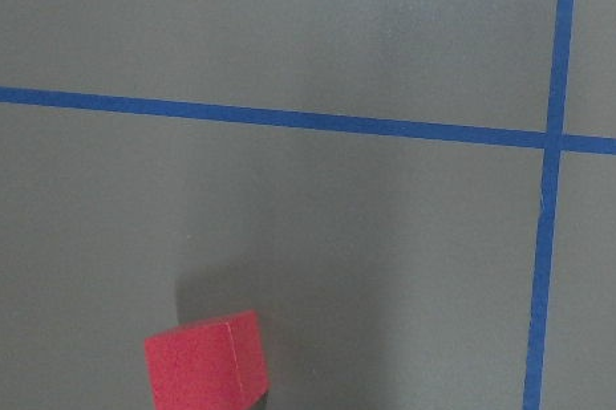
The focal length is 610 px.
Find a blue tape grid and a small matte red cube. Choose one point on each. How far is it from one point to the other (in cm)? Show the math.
Blue tape grid: at (554, 141), depth ≈ 38.2 cm
Small matte red cube: at (206, 365), depth ≈ 33.4 cm
Difference across the image ≈ 23.9 cm
Depth difference = 38.2 − 33.4 = 4.8 cm
Total distance = √(difference across the image² + depth difference²) = √(23.9² + 4.8²) = 24.4 cm
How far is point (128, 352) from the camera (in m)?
0.393
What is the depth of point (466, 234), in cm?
38.3
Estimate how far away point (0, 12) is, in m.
0.410
